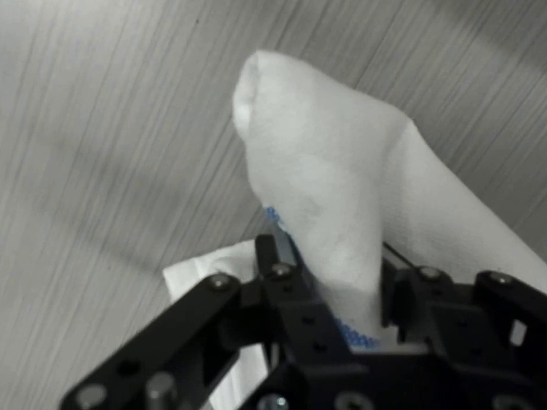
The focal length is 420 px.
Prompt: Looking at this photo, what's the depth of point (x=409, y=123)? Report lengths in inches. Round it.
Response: Somewhere near 6 in.

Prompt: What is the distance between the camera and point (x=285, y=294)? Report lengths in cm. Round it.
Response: Close to 12 cm.

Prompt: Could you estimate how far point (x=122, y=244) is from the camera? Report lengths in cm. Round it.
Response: About 18 cm.

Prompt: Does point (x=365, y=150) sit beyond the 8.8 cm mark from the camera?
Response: yep

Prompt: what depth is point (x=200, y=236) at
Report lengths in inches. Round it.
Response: I'd estimate 7 in.

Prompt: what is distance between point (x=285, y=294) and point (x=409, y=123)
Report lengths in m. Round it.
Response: It comes to 0.08 m.

